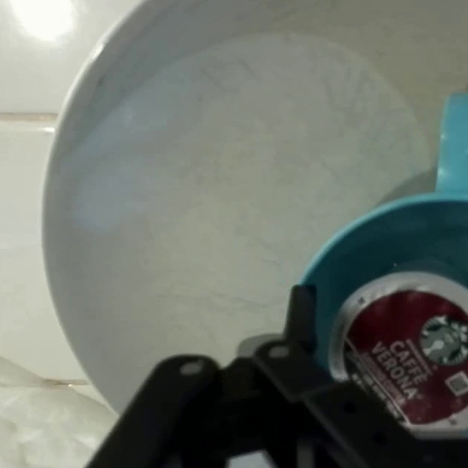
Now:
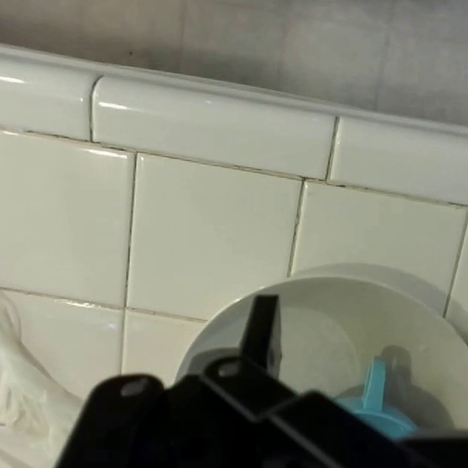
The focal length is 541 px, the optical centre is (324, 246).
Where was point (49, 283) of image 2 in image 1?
out of view
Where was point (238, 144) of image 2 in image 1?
out of view
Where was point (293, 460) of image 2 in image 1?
on the gripper
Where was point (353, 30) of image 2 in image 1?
out of view
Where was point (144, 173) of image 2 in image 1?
out of view
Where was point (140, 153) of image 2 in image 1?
out of view
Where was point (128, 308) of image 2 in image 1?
out of view
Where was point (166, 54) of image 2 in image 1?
out of view
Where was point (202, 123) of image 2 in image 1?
out of view
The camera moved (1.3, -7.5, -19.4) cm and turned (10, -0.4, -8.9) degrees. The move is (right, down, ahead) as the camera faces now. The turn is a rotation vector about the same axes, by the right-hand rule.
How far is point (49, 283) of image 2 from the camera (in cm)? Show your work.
Match in image 1: out of view, so can't triangulate
Depth by eye ≈ 38.1 cm
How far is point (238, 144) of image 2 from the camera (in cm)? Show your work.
Match in image 1: out of view, so can't triangulate
Depth by eye ≈ 34.9 cm
